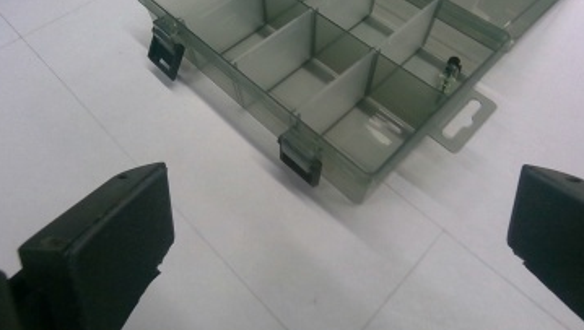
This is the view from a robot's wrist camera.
<question>Estimate the camera's range to point (457, 312).</question>
<answer>The picture puts point (457, 312) at a depth of 16.8 cm.</answer>
<question>Estimate the camera's range to point (501, 275).</question>
<answer>The picture puts point (501, 275) at a depth of 17.5 cm.</answer>
<question>Estimate the camera's range to point (396, 91).</question>
<answer>The picture puts point (396, 91) at a depth of 20.2 cm.</answer>
<question>Estimate the camera's range to point (78, 181).</question>
<answer>The picture puts point (78, 181) at a depth of 20.7 cm.</answer>
